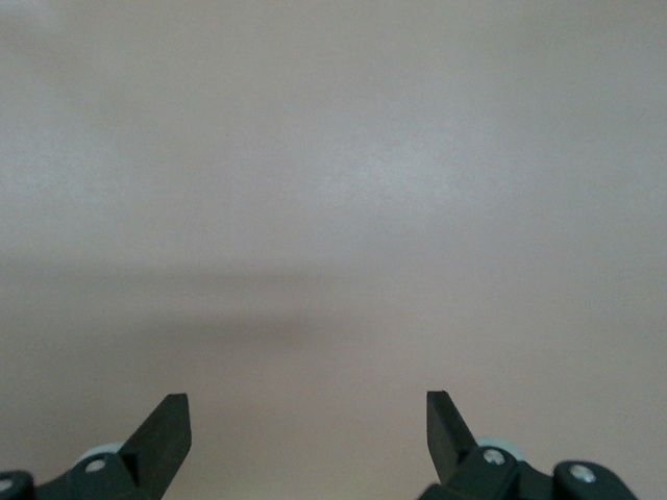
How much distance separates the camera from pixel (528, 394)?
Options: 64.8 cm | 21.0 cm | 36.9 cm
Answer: 64.8 cm
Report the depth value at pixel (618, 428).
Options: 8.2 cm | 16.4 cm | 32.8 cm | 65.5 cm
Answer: 65.5 cm
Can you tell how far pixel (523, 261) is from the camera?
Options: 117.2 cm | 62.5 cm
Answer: 62.5 cm
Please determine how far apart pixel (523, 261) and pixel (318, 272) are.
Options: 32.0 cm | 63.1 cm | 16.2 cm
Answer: 32.0 cm
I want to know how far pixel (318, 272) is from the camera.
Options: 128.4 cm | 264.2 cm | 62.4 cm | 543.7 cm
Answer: 62.4 cm
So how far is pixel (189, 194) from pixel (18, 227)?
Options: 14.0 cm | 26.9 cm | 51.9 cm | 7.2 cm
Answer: 26.9 cm
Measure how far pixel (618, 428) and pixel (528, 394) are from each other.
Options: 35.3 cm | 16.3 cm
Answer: 16.3 cm
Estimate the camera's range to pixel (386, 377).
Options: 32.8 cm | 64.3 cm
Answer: 64.3 cm
